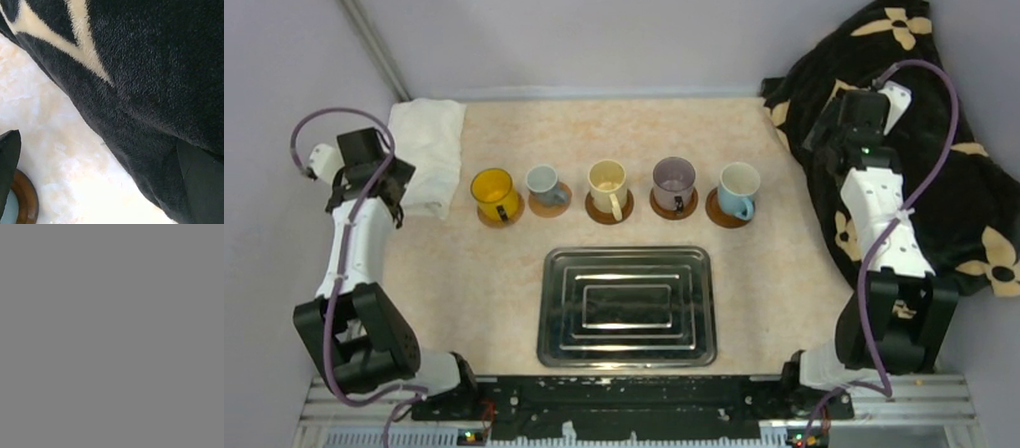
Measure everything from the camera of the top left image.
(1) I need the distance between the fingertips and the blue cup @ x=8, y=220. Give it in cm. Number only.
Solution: 19.9
